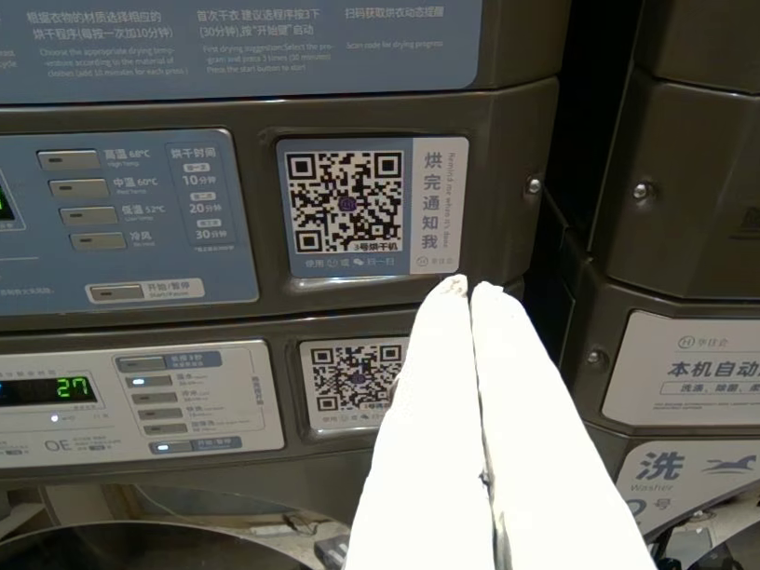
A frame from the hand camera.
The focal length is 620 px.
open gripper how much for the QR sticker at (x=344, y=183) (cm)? 6.2 cm.
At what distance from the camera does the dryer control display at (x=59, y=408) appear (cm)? 40.5 cm.
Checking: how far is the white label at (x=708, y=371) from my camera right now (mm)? 439 mm.
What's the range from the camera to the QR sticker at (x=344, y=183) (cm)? 32.7 cm.
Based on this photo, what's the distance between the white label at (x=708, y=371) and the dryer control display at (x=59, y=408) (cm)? 44.8 cm.
